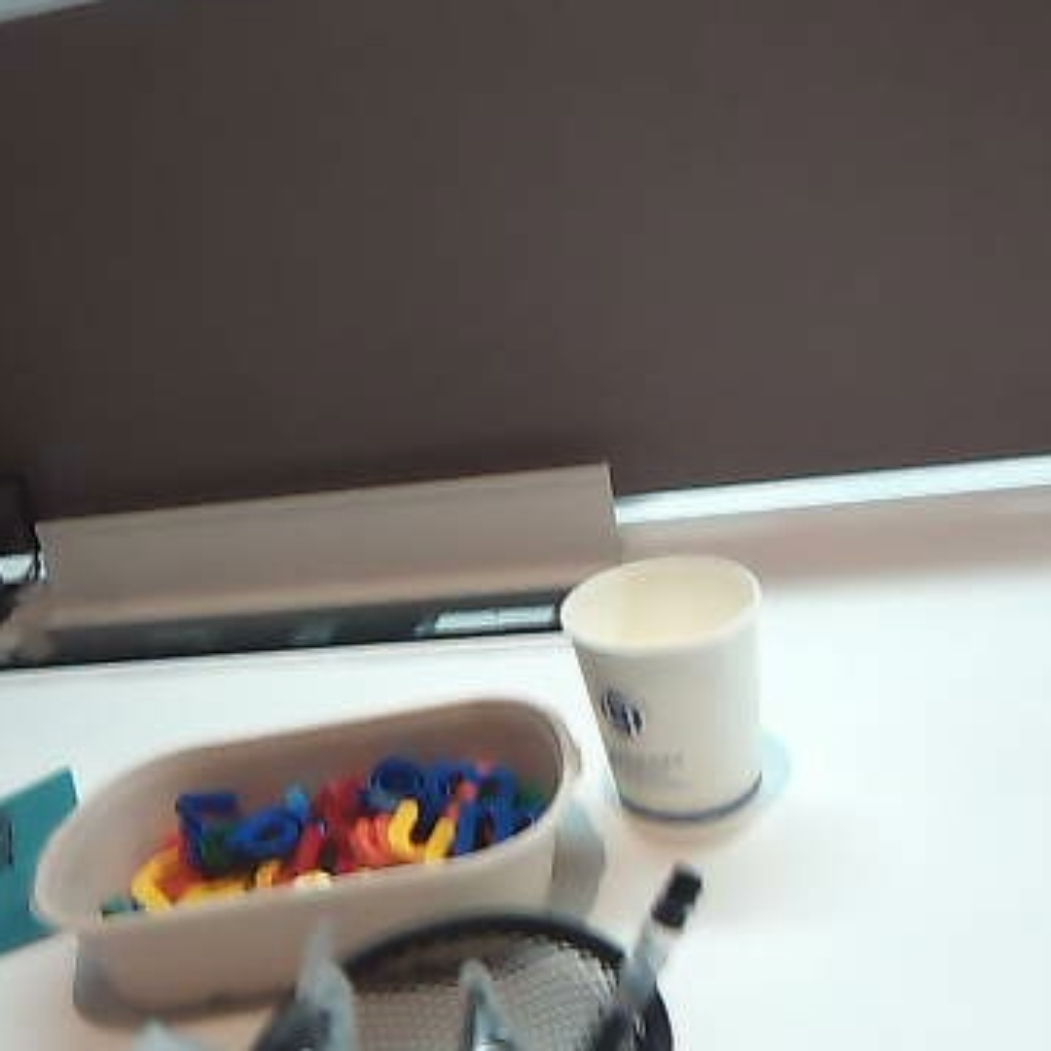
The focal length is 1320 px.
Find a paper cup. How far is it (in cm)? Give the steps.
Pixel: (658, 652)
Endpoints: (661, 559), (661, 815)
Size in pixels = 815 − 559 = 256 px
Actual size ≈ 9.5 cm
Distance = focal length × actual size / size in pixels = 1320 × 9.5 / 256 = 49.0 cm
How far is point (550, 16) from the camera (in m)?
0.672
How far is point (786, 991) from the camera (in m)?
0.407
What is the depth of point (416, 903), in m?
0.422
